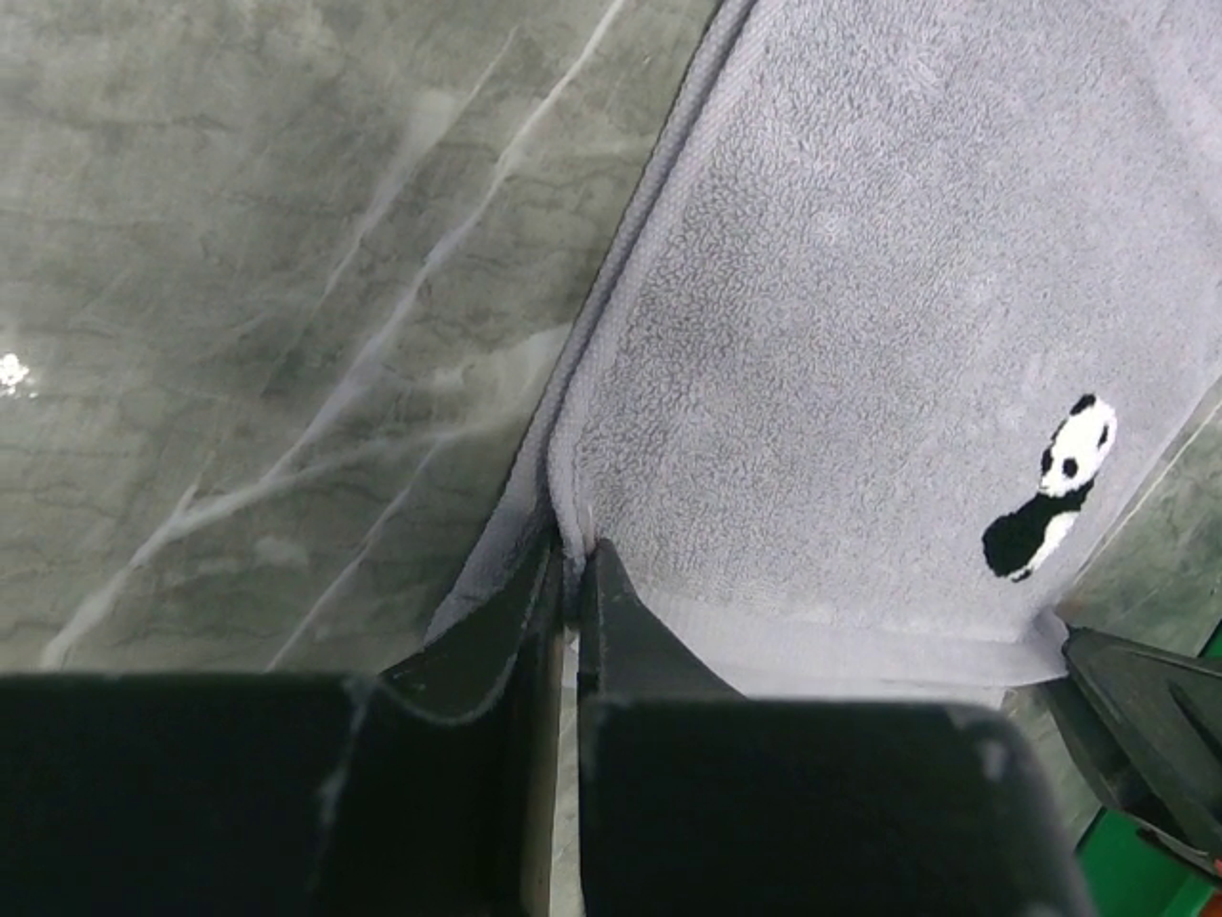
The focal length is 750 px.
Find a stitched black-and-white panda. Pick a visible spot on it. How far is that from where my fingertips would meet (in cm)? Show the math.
Where the fingertips would meet: pixel (578, 552), depth ~ 14.9 cm
Stitched black-and-white panda: pixel (1024, 535), depth ~ 24.4 cm
Forward = object depth - fingertip depth = 24.4 - 14.9 = 9.5 cm
Right of the fingertips ~ 14.3 cm
Down from the fingertips ~ 0.6 cm
Distance = sqrt(forward**2 + right**2 + down**2) = sqrt(9.5**2 + 14.3**2 + 0.6**2) = 17.2 cm
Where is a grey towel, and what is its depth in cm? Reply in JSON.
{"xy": [898, 333], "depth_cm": 17.2}
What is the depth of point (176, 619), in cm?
12.0
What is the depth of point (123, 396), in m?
0.104
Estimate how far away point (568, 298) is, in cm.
13.4
